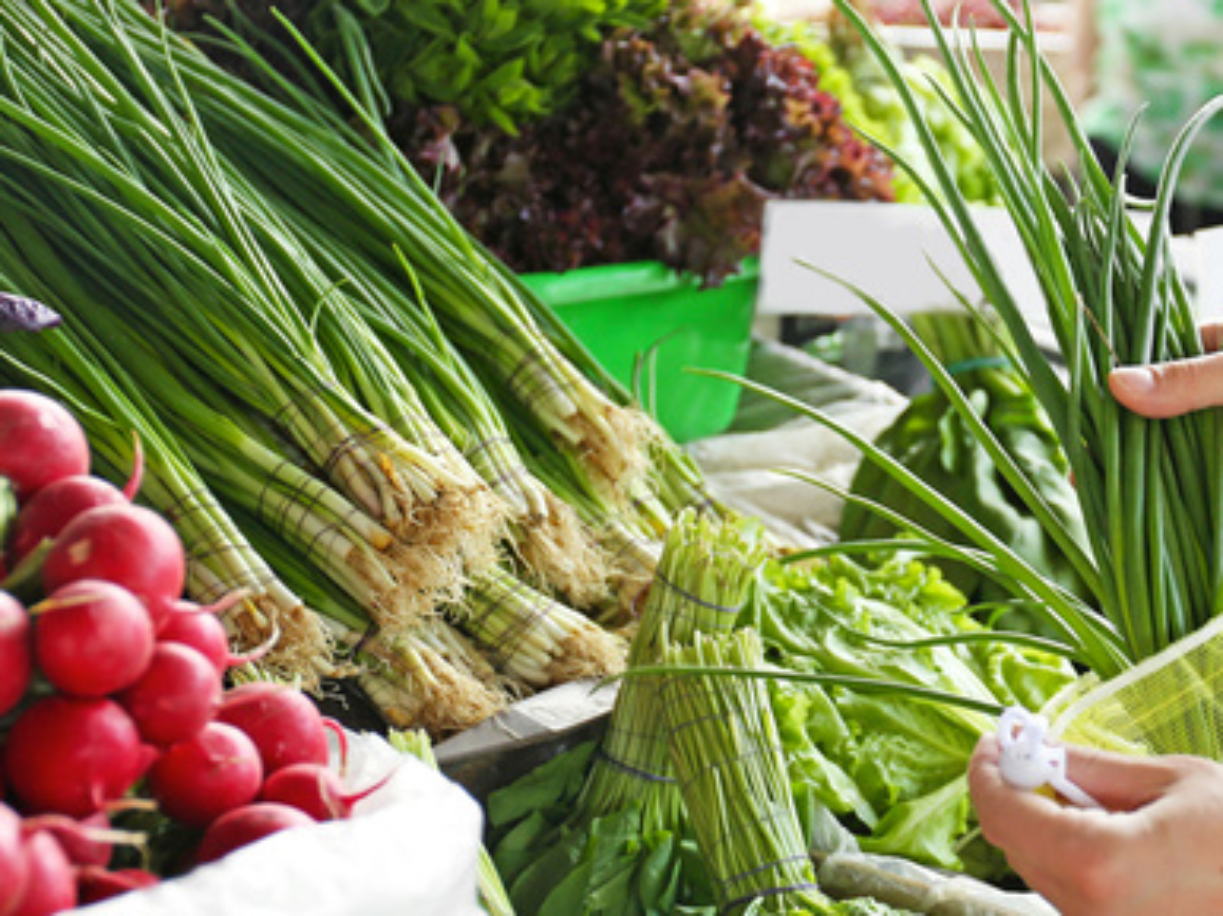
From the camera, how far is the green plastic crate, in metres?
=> That's 1.34 metres.
